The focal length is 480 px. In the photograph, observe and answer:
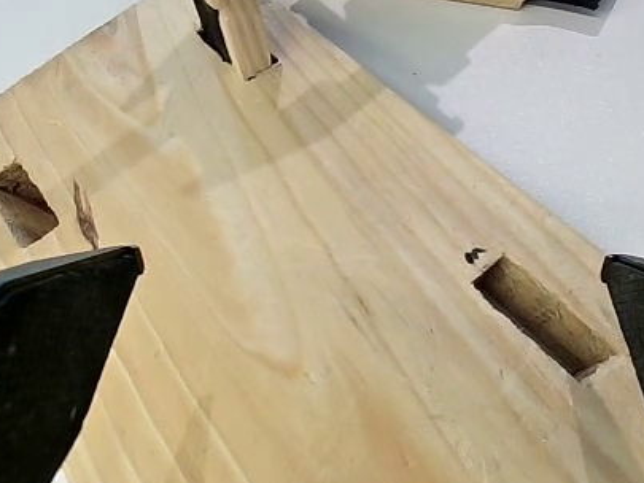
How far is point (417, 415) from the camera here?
11.8cm

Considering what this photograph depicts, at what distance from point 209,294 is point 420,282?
0.061 m

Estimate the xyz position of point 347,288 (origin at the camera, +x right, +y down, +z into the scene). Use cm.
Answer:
(0.7, 1.3, 13.7)

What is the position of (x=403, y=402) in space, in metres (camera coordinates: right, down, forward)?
(0.020, 0.040, 0.120)

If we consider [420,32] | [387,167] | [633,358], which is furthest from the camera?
[420,32]

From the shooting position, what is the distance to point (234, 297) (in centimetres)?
14.3

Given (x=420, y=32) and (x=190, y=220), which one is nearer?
(x=190, y=220)

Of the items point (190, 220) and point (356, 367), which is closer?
point (356, 367)

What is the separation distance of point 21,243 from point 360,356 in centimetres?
11.6

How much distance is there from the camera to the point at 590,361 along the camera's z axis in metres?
0.121

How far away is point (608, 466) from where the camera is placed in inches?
4.10

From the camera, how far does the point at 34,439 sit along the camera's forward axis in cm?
7.6

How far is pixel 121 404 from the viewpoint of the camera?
0.138 m

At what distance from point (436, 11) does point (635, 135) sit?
3.80 inches

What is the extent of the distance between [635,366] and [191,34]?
0.184 meters

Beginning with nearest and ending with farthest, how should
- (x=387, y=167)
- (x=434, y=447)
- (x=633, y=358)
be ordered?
(x=633, y=358) < (x=434, y=447) < (x=387, y=167)

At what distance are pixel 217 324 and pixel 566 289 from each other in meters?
0.096

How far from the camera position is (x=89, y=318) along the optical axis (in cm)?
8.8

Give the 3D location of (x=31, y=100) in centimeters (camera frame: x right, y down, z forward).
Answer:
(-10.7, -5.3, 19.4)

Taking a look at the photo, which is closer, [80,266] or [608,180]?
[80,266]

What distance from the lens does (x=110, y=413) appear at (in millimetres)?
137

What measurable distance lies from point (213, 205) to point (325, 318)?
2.10 inches

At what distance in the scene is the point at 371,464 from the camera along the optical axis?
116 mm
